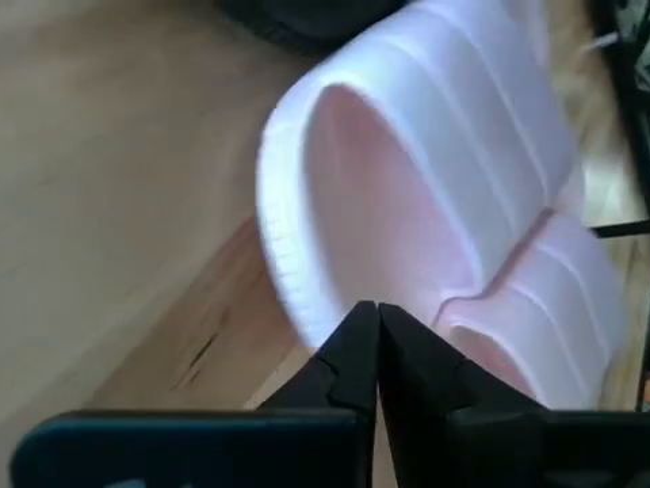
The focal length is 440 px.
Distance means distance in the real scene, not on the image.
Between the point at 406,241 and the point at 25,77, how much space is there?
4.64 inches

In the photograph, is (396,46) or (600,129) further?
(600,129)

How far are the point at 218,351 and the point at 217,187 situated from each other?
0.050m

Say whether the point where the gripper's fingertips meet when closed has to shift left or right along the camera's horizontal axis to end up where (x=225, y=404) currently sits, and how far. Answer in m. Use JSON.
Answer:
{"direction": "left", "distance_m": 0.044}

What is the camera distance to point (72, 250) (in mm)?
108

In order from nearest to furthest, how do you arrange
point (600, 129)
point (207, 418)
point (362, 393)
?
point (207, 418), point (362, 393), point (600, 129)

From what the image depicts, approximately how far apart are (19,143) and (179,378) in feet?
0.230

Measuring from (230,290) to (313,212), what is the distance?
35 millimetres

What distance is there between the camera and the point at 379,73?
0.422 feet

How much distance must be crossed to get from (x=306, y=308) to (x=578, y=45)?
0.444m

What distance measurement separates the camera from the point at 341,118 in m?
0.136

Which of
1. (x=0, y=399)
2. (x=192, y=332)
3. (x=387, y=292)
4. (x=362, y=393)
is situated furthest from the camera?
(x=387, y=292)

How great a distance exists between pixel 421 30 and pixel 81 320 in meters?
0.129

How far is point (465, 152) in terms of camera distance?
143 millimetres

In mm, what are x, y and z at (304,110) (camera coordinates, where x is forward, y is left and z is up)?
(128, 6, 39)

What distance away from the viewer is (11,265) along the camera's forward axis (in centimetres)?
10.0

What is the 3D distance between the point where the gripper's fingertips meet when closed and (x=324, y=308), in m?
0.027

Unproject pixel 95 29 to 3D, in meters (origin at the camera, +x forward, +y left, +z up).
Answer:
(0.118, 0.060, 0.057)

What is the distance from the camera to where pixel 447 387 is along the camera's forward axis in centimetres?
6.4

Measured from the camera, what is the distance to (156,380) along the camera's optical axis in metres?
0.118

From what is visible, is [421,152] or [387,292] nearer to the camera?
[421,152]

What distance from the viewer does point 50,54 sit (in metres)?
0.110

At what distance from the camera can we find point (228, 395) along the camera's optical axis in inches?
5.16

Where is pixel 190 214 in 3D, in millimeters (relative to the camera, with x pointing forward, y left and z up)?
(130, 39, 8)

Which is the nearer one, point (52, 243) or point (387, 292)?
point (52, 243)

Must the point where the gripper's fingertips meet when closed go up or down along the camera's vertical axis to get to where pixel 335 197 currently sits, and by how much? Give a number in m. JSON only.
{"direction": "up", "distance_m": 0.035}

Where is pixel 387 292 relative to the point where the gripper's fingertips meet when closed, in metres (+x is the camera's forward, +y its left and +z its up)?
(0.046, -0.007, 0.003)
